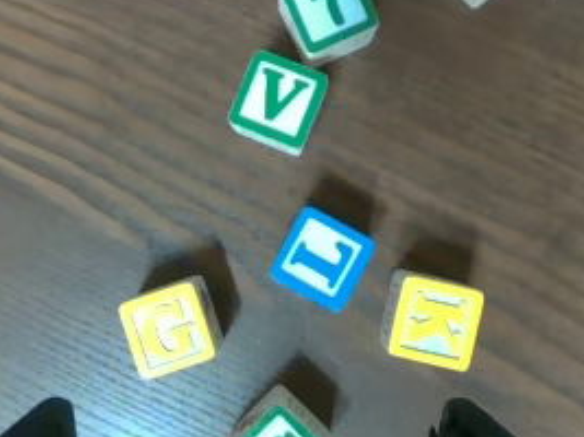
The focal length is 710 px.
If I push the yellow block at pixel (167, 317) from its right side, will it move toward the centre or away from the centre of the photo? Away from the centre.
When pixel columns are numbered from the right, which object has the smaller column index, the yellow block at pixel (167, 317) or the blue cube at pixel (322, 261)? The blue cube.
